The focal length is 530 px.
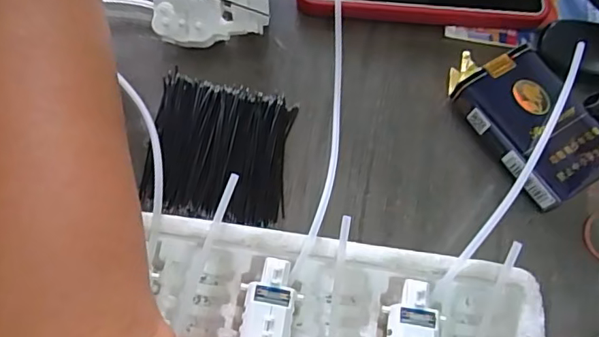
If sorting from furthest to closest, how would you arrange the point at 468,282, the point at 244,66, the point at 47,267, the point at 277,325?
the point at 244,66 → the point at 468,282 → the point at 277,325 → the point at 47,267

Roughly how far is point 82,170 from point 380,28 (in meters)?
0.218

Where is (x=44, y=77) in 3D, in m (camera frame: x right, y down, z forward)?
(-0.096, -0.034, 0.196)

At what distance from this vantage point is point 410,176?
304mm

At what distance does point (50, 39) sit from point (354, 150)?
0.171m

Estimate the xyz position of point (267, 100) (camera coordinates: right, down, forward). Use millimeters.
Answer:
(-19, -40, 305)

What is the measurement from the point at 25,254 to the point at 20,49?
7.8 centimetres

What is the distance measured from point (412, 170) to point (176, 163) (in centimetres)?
13.4

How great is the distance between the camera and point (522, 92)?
0.297 metres

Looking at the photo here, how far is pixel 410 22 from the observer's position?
0.337 m

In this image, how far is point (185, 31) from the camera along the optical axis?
12.12 inches

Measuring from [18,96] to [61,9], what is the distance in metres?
0.046

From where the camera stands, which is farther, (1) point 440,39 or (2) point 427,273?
(1) point 440,39

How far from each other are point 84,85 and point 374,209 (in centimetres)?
16.3

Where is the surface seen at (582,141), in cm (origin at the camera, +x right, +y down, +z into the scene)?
(15.5, -1.5, 28.9)

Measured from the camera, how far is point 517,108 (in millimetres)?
297

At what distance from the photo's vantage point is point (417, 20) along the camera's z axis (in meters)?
0.336

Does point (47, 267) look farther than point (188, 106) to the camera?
No

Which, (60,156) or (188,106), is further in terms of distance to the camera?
(188,106)

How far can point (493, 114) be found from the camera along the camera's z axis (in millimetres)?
299

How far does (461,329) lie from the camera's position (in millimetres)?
267

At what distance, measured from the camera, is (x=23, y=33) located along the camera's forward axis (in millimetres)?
197

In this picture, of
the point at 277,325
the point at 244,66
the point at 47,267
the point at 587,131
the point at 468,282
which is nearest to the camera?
the point at 47,267
